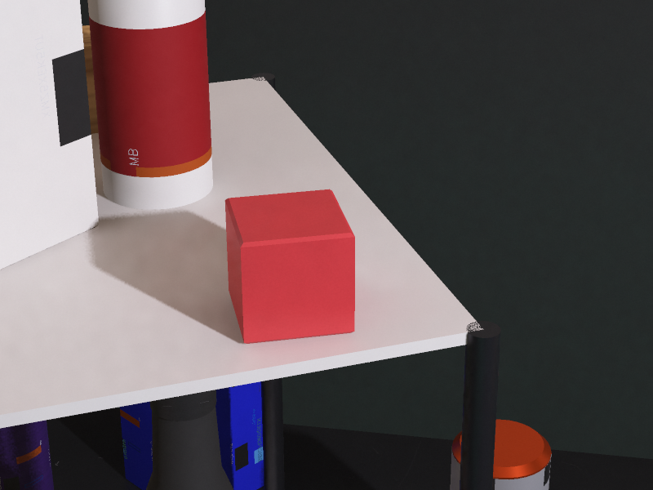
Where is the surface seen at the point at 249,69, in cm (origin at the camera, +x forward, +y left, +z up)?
(125.8, 6.8, 15.4)

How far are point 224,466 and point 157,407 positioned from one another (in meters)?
0.297

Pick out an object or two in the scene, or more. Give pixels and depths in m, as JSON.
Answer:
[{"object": "block", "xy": [290, 265], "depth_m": 0.497}]

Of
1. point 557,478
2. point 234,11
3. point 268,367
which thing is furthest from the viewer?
point 234,11

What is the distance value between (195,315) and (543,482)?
30.0cm

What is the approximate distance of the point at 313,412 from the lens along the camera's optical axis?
140.5cm

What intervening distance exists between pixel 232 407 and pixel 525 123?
44.8 centimetres

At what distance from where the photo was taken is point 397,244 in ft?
1.901

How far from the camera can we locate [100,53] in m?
0.588

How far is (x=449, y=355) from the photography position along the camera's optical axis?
1.349m

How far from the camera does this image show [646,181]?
4.059 ft

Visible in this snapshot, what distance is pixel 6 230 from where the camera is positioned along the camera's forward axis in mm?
557

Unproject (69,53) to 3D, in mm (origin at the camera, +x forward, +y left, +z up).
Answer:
(557, 100, 74)

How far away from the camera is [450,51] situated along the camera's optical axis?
1217mm

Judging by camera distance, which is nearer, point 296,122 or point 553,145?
point 296,122

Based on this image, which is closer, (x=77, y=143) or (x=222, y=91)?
(x=77, y=143)

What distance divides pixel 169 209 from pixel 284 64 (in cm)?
65.5

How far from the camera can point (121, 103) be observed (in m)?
0.592
